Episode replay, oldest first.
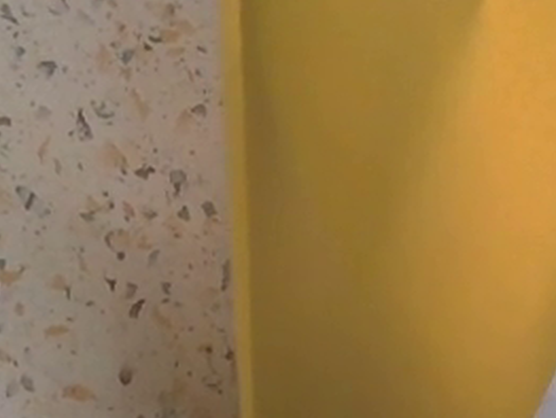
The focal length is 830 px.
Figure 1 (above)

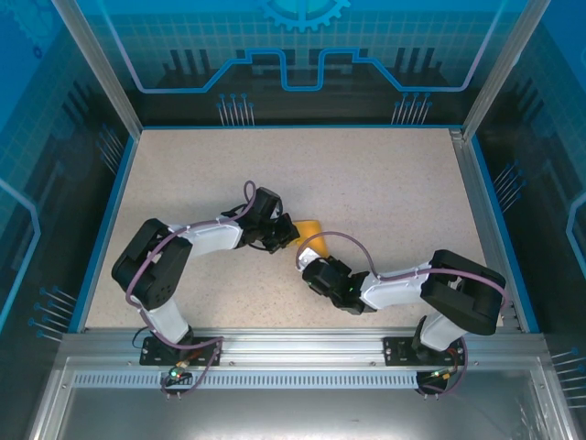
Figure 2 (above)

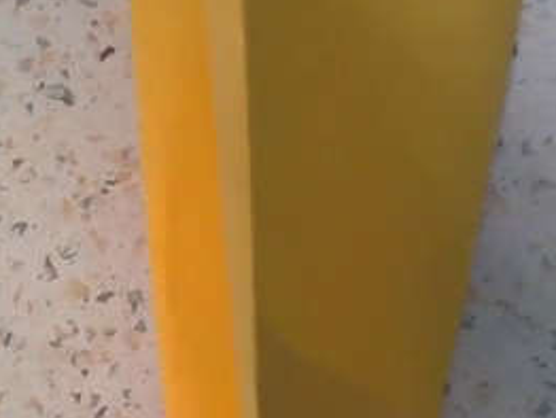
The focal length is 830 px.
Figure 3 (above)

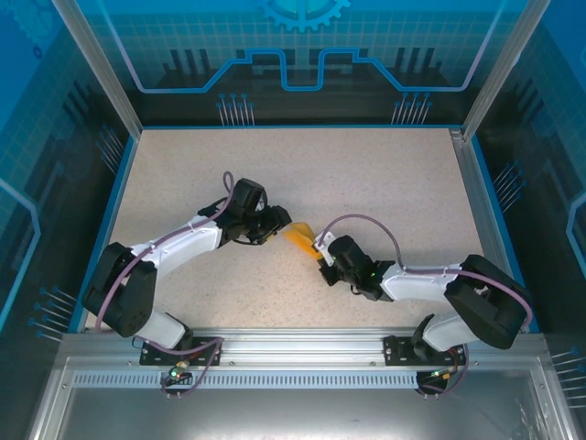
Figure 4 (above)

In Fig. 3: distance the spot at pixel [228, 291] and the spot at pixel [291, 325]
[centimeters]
1.3 centimeters
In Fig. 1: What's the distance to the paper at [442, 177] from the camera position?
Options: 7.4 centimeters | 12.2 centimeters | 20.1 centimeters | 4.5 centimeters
12.2 centimeters
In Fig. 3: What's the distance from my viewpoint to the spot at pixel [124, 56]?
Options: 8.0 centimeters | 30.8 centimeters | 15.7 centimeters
15.7 centimeters
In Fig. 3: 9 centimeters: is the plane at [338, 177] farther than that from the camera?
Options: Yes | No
Yes
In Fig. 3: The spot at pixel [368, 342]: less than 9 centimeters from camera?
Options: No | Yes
No
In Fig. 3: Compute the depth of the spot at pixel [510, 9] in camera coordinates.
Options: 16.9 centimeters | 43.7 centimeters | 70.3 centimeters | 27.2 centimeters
16.9 centimeters
